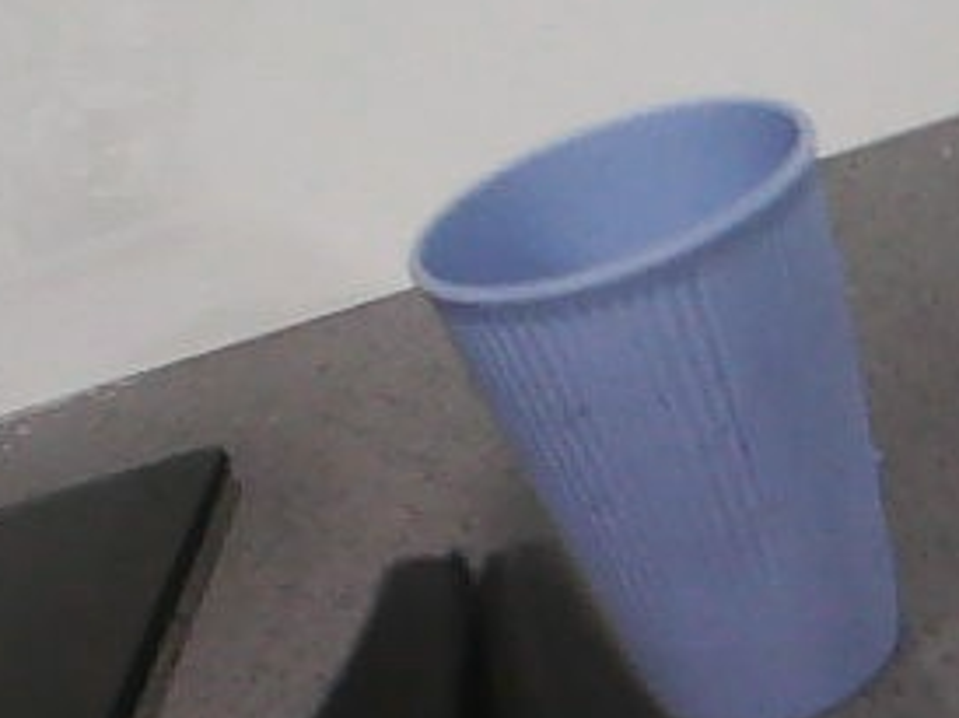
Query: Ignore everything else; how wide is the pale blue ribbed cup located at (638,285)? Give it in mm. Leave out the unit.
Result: 65
